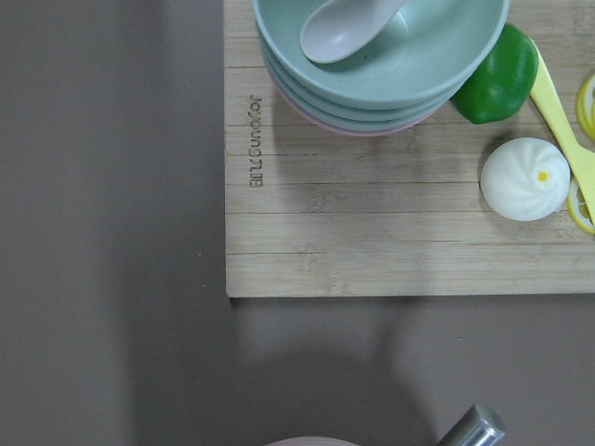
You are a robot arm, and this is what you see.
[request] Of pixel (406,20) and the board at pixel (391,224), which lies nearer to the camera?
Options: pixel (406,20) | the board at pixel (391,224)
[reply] pixel (406,20)
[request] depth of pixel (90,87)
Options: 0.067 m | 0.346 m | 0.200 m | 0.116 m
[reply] 0.346 m
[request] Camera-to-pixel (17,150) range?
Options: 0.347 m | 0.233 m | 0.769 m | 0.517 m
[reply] 0.347 m
